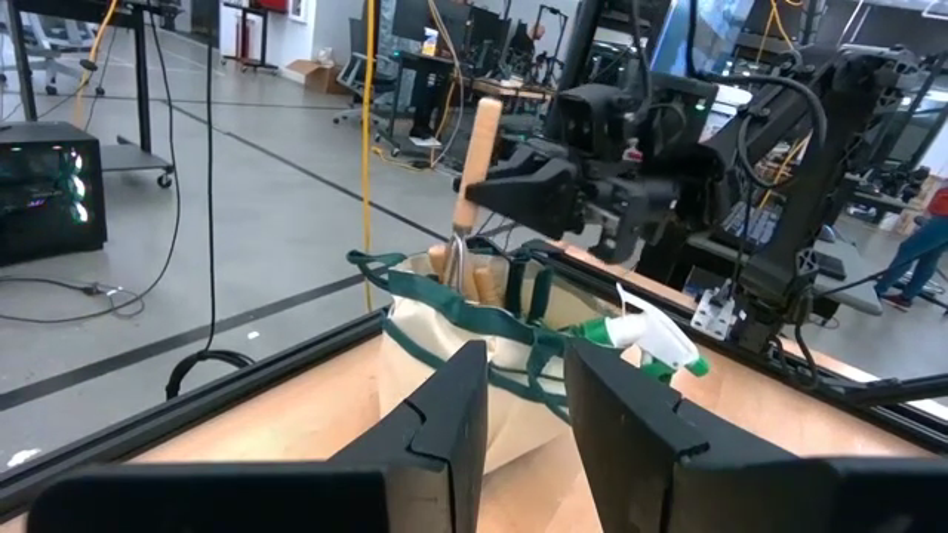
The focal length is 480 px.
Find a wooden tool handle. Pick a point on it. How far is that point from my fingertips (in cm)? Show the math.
Where the fingertips would meet: at (522, 354), depth ≈ 11.0 cm
Wooden tool handle: at (489, 108), depth ≈ 32.5 cm
Forward = object depth − fingertip depth = 32.5 − 11.0 = 21.5 cm
Right of the fingertips ≈ -0.2 cm
Down from the fingertips ≈ -12.9 cm
Distance = √(forward² + right² + down²) = √(21.5² + (-0.2)² + (-12.9)²) = 25.1 cm
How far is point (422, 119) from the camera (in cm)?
464.6
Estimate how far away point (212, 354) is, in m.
1.249
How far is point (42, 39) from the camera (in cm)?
338.1
